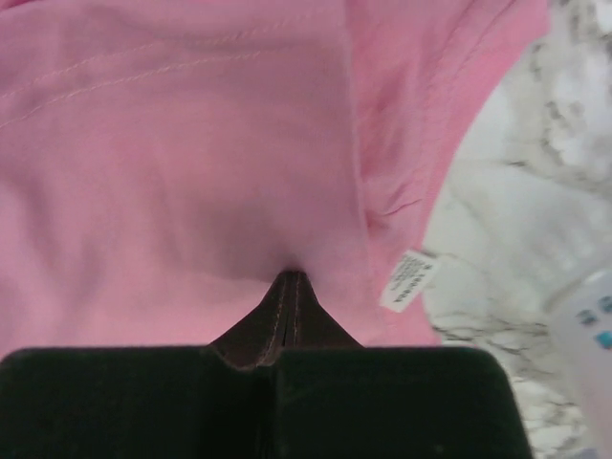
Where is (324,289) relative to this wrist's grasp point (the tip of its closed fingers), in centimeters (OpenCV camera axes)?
(1.3, 0.4, 0.4)

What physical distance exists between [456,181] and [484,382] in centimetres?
12.1

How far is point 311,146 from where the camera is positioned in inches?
4.60

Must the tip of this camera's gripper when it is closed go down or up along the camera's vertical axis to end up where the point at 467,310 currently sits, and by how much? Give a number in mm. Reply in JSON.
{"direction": "down", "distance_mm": 20}

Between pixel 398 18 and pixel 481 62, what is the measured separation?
3.2cm

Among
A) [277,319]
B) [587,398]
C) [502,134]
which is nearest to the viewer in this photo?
[277,319]

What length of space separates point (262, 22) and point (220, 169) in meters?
0.044

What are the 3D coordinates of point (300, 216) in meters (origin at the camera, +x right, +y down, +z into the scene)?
(-0.003, -0.005, 0.131)

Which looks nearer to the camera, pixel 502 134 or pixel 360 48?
pixel 360 48

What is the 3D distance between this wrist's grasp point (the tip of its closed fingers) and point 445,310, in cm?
8.5

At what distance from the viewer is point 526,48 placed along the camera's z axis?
115 millimetres

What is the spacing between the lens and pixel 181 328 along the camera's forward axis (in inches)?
6.07

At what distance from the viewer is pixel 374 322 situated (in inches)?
6.73

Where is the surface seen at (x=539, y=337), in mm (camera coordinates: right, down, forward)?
(134, 61, 215)

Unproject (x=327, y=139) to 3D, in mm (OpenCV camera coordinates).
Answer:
(6, -28, 116)

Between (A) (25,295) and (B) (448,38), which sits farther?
(A) (25,295)

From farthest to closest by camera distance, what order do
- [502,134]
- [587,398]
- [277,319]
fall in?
[587,398] → [502,134] → [277,319]

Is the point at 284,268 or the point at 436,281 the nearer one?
the point at 284,268

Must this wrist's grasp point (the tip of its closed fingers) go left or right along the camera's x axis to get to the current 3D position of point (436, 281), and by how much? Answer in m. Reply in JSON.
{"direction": "right", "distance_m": 0.065}

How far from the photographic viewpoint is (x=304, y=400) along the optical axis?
1.23 inches

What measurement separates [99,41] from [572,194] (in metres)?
0.176

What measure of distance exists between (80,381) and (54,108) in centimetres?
9.9

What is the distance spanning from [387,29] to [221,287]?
105 millimetres

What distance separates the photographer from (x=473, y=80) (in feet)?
0.384

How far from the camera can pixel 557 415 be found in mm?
289

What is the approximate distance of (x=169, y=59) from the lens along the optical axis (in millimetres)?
99

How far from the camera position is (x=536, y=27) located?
111 mm
